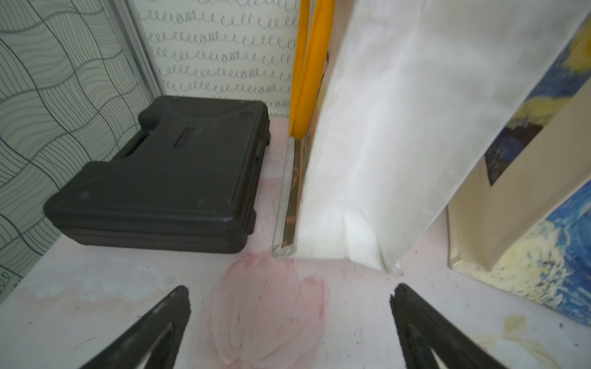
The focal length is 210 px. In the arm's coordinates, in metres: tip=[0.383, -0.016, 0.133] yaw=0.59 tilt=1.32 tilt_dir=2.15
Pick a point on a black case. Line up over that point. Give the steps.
Black case: at (169, 196)
Where the gripper would land: (288, 356)
Gap right in the picture ≈ -0.115 m
Gap up in the picture ≈ 0.100 m
Picture right, in the arm's axes = (cos(yaw), sin(yaw)) = (cos(0.59), sin(0.59)) = (0.831, 0.556)
Picture up, in the arm's axes = (-sin(yaw), cos(yaw)) = (-0.556, 0.831)
Move = gap right · picture right + gap up · picture up = -0.115 · (0.831, 0.556) + 0.100 · (-0.556, 0.831) = (-0.151, 0.019) m
Target = tip + move = (0.383, -0.016) + (-0.151, 0.019) = (0.232, 0.003) m
Length of the move = √((-0.151)² + 0.019²) = 0.152 m
Lined up before the move (within 0.02 m)? 0.152 ≥ 0.02, so no
